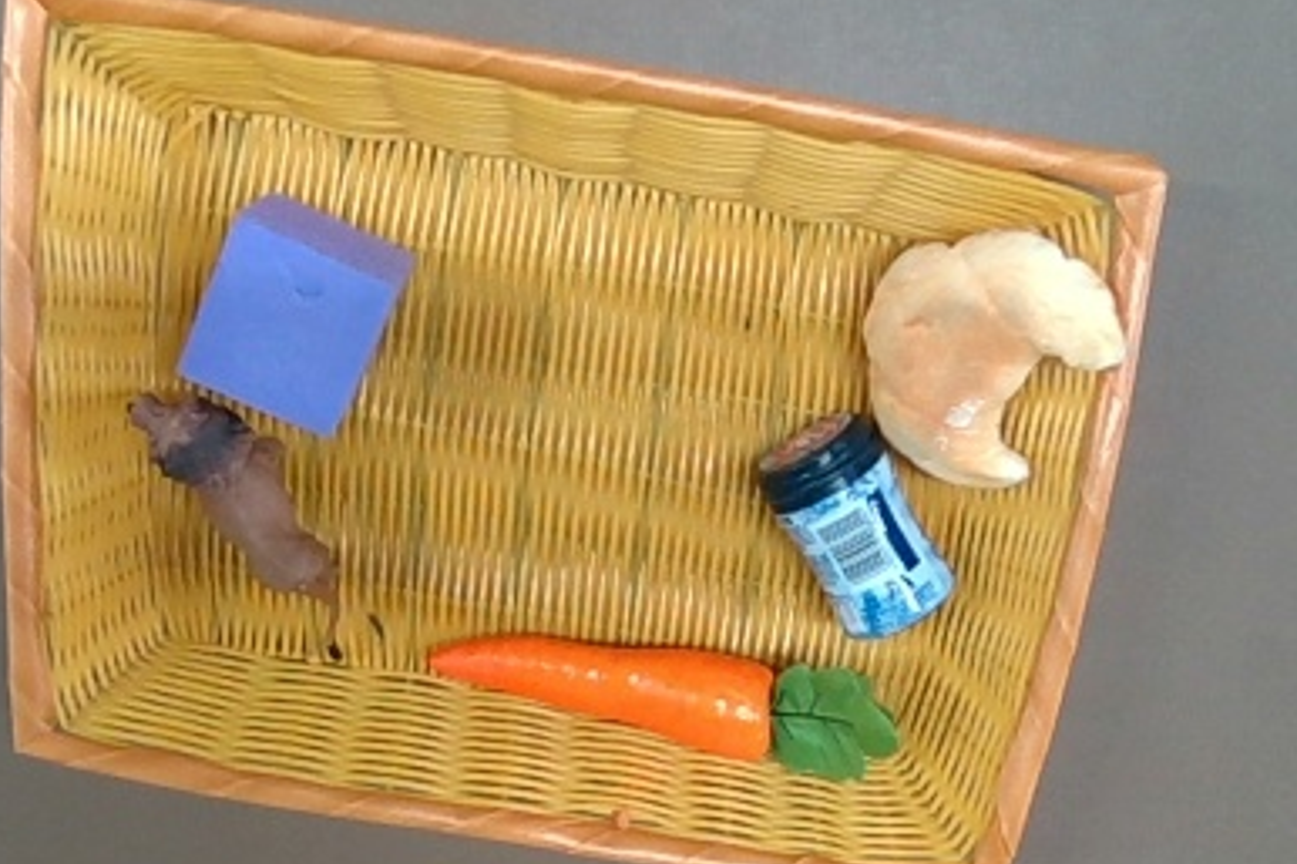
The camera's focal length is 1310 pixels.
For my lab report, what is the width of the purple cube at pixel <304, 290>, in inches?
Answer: 2.3 in
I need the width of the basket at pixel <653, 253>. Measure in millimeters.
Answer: 391 mm
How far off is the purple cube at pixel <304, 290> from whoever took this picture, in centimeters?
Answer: 44.5 cm
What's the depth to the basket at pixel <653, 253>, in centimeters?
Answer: 50.0 cm
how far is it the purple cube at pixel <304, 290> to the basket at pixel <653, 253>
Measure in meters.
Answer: 0.136 m
